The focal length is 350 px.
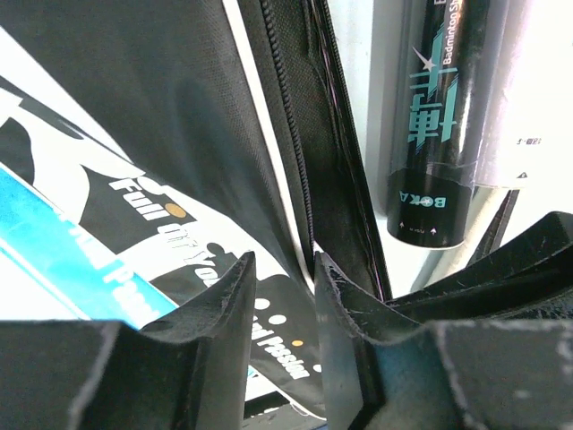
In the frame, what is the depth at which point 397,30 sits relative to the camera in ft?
0.88

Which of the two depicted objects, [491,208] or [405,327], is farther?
[491,208]

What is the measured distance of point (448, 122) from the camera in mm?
246

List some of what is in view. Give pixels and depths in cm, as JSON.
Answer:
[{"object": "glossy black cardboard tube", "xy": [434, 134], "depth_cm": 25.2}]

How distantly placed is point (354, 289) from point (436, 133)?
192 mm

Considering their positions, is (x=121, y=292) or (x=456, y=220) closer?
(x=121, y=292)

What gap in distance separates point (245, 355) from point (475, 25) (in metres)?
0.25

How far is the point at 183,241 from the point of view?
0.21 m

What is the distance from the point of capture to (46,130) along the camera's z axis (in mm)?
177

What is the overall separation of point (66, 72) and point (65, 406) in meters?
0.18

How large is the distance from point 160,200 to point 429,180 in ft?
0.63

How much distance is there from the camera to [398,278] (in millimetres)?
368

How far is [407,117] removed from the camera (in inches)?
10.32

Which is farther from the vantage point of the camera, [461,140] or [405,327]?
[461,140]

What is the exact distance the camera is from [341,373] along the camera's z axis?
0.08 meters

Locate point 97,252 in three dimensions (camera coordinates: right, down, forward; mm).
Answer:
(-125, 22, 225)

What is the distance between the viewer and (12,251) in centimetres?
20.9

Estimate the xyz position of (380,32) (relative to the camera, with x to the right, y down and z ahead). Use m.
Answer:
(0.069, -0.140, 0.263)
